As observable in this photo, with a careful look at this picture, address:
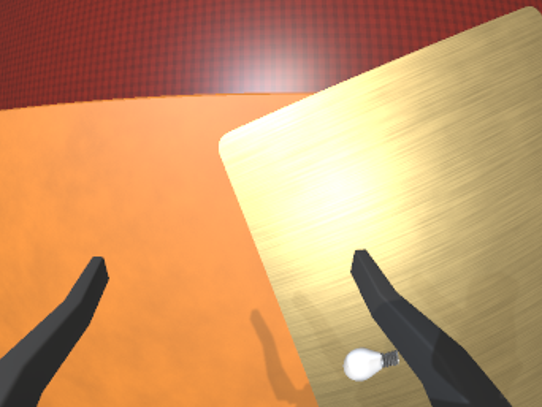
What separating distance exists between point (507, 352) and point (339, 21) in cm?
108.8

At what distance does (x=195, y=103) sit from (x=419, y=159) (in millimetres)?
185

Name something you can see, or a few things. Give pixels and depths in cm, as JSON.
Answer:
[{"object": "bulb", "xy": [368, 363], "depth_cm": 24.5}]

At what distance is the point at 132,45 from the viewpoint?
45.47 inches

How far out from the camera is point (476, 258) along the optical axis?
245 millimetres

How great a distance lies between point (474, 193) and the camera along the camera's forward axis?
0.239 meters

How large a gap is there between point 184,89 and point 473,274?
1.125 m

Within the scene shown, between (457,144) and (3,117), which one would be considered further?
(3,117)

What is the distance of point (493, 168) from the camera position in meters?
0.234

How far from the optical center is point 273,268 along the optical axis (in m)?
0.272

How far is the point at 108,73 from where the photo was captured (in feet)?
3.895

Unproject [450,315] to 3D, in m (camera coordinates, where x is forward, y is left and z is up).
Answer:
(0.254, -0.155, -0.098)

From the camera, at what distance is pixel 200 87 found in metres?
1.138

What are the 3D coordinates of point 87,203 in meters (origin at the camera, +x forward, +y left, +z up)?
(0.296, 0.177, -0.003)

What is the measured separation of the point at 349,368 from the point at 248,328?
0.309 feet

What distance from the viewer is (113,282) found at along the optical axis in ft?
0.995
